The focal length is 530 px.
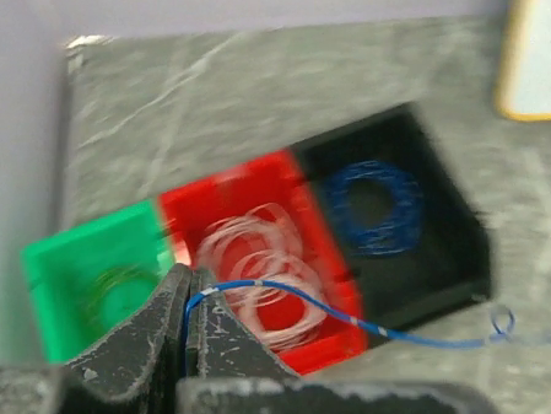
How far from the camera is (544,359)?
19.08 inches

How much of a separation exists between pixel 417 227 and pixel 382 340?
119 millimetres

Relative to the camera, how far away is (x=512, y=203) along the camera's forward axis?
53.8 centimetres

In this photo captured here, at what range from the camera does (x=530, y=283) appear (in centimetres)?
50.9

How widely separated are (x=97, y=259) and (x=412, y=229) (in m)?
0.29

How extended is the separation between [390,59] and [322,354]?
0.33 meters

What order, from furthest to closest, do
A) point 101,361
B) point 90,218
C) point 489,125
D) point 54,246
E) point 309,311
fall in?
point 489,125 → point 90,218 → point 309,311 → point 54,246 → point 101,361

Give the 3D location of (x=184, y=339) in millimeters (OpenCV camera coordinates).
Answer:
(-16, 24, 93)

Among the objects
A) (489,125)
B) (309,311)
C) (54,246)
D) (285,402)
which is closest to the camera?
(285,402)

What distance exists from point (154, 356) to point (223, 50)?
1.822 ft

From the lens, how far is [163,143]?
55.5 centimetres

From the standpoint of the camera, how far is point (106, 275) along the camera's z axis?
490 mm

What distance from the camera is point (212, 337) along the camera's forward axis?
93mm

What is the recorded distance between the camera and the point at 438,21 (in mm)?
618

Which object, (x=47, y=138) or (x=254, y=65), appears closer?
(x=47, y=138)

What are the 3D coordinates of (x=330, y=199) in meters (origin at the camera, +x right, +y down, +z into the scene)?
(0.051, -0.007, 0.518)

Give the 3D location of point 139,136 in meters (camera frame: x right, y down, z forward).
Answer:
(-0.147, -0.075, 0.557)

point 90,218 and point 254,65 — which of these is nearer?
point 90,218

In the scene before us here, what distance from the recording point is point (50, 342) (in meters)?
0.40

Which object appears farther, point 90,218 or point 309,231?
point 90,218

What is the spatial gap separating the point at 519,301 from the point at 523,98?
0.627 feet

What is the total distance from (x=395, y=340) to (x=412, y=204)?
12.8cm

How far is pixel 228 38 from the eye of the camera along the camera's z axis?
0.61 meters
